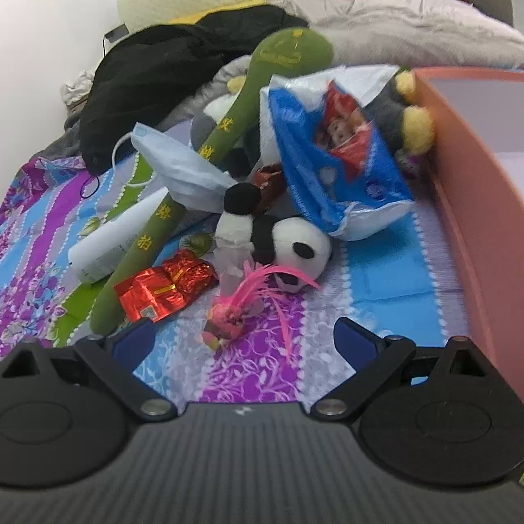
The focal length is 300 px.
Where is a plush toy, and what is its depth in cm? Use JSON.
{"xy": [294, 242], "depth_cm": 23.0}
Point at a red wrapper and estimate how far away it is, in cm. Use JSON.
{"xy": [158, 292], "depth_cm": 28.6}
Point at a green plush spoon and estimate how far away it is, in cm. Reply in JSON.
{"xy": [296, 51], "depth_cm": 28.4}
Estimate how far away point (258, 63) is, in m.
0.303
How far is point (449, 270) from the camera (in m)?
0.217
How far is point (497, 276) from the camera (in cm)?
13.8
